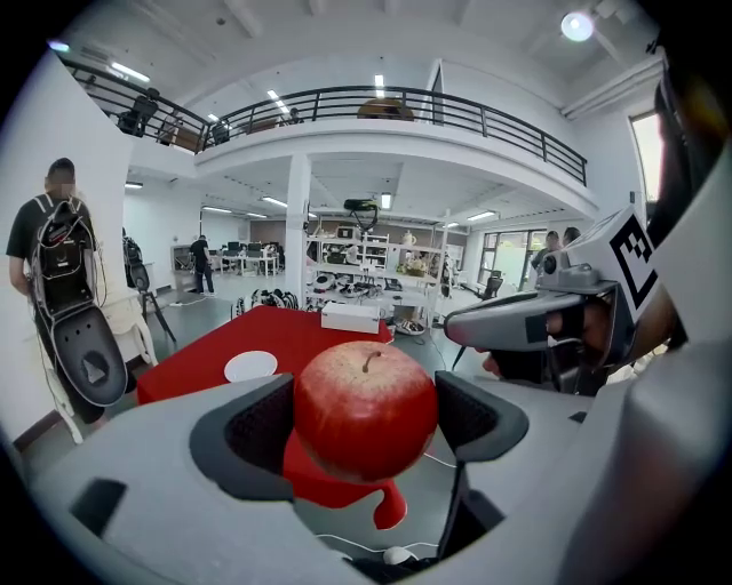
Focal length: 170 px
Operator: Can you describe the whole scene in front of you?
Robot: My gripper is holding a red apple in front of a table with a red cloth, which has a white disc and a white box on it. Behind it is a bright, white-walled room with cluttered shelves, desks and a few people. A balcony with a dark railing runs along the upper level.
Operator: depth from camera for pixel x=208, y=315
(in metres) Roughly is fine. Just the number.
Robot: 2.1
Operator: Distance from the plate at x=249, y=367 to the box at x=351, y=317, in metres? Roughly is fine. Just the number.
Robot: 0.4
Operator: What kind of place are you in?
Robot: A large indoor workshop or office
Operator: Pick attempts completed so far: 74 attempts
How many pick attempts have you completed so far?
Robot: I have completed 74 pick attempts so far.
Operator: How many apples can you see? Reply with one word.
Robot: One
Operator: Of the box at x=351, y=317 and pixel x=359, y=271, which lies nearer to the camera?
Robot: box at x=351, y=317
Operator: Is the camera closer to the plate at x=249, y=367 than to the point at x=303, y=333? Yes or no?
Robot: yes
